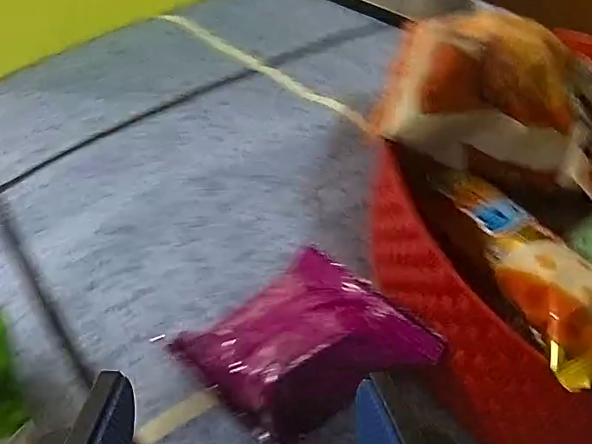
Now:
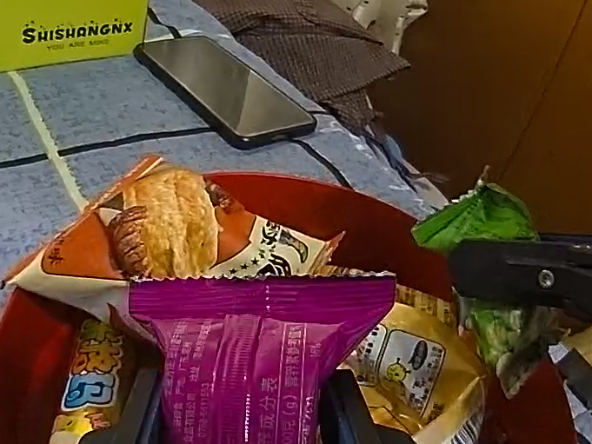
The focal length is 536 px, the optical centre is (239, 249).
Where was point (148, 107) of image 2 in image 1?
[318, 14]
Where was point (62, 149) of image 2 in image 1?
[266, 62]
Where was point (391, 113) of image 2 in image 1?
hidden
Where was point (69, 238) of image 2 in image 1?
[437, 76]
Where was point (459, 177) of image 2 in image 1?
hidden
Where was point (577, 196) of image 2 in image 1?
out of view
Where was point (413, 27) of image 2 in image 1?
out of view
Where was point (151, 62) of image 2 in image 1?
out of view
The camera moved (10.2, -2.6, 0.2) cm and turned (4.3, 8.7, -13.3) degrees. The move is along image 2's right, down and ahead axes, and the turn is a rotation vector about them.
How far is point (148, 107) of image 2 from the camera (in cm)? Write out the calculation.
Match in image 1: (318, 14)
Lens distortion: too large to triangulate
Estimated depth: about 36.8 cm
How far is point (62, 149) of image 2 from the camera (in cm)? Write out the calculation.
Match in image 1: (266, 62)
Lens distortion: too large to triangulate
Estimated depth: about 31.4 cm
